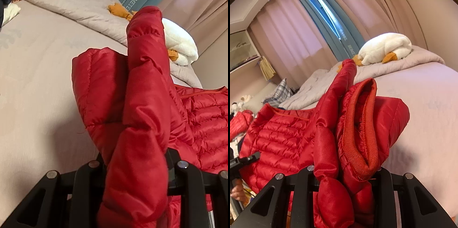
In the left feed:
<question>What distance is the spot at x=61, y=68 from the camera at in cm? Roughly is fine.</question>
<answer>41 centimeters</answer>
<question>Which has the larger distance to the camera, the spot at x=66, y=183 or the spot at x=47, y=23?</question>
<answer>The spot at x=47, y=23</answer>
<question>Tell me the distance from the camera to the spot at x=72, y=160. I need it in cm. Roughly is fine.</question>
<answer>28 centimeters</answer>
